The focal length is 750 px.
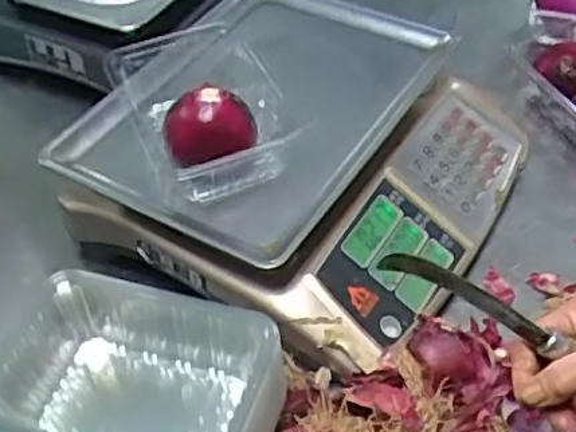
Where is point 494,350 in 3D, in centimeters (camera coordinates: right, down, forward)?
(17.2, 11.2, 61.3)

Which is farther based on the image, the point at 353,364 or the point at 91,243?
the point at 91,243

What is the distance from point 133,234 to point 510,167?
14.81 inches

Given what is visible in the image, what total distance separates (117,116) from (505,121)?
40.9cm

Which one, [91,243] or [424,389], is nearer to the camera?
[424,389]

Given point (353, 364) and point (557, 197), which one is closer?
point (353, 364)

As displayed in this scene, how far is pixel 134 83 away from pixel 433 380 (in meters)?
0.364

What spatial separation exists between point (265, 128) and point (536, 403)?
34.7 cm

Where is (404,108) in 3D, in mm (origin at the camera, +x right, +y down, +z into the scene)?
(110, -101, 711)

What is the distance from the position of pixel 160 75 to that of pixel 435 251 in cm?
29.7

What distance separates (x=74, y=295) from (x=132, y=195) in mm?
104

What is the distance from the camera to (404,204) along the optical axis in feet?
2.200

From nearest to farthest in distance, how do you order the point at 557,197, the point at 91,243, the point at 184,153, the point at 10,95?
1. the point at 184,153
2. the point at 91,243
3. the point at 557,197
4. the point at 10,95

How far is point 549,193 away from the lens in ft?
2.541

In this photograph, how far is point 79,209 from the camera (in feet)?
2.193

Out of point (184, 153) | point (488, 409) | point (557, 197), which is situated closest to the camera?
point (488, 409)

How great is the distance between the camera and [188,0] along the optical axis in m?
0.840

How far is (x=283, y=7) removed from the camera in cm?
79.3

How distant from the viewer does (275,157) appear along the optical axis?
24.72 inches

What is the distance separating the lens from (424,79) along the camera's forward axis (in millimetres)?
730

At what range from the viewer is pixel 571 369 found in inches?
16.79

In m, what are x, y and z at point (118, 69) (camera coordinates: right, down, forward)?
(-0.143, -0.124, 0.660)

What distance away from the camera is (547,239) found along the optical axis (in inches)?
28.35
